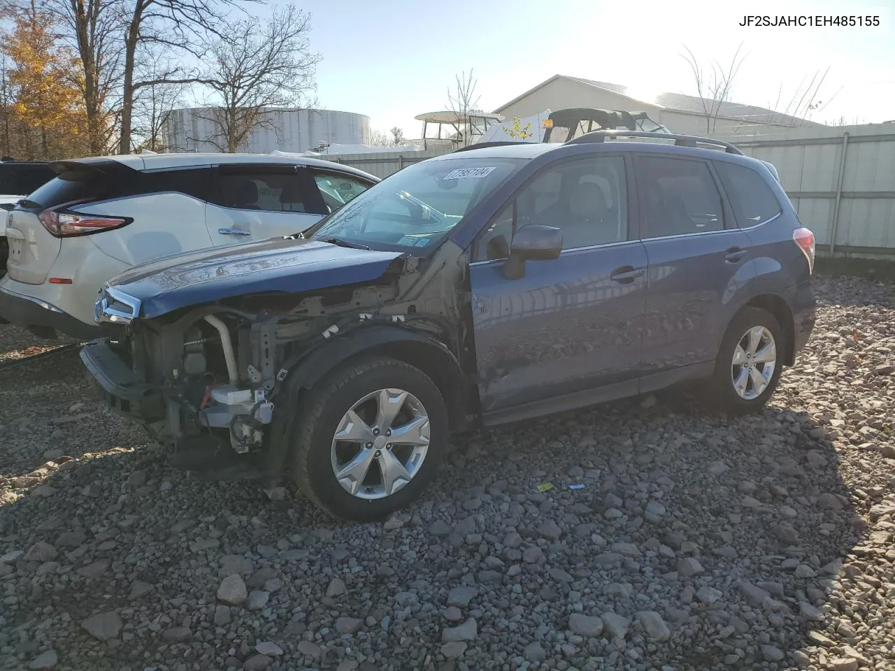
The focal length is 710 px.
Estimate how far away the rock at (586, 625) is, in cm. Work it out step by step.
Endpoints: (568, 623), (603, 628)
Actual size: about 13.5 cm
Size in pixels = sqrt((603 - 568)^2 + (628 - 623)^2) = 35 px
Depth = focal length * actual size / size in pixels = 710 * 13.5 / 35 = 273.9 cm
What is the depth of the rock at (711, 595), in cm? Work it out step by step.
Endpoints: (696, 595), (722, 595)
Actual size: about 10.6 cm
Size in pixels = 722 - 696 = 26 px
Depth = focal length * actual size / size in pixels = 710 * 10.6 / 26 = 289.5 cm
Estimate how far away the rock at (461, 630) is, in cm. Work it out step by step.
Endpoints: (441, 635), (477, 627)
Actual size: about 13.8 cm
Size in pixels = sqrt((477 - 441)^2 + (635 - 627)^2) = 37 px
Depth = focal length * actual size / size in pixels = 710 * 13.8 / 37 = 264.8 cm
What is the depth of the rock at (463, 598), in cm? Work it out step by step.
Endpoints: (448, 594), (477, 594)
Actual size: about 11.9 cm
Size in pixels = 477 - 448 = 29 px
Depth = focal length * actual size / size in pixels = 710 * 11.9 / 29 = 291.3 cm
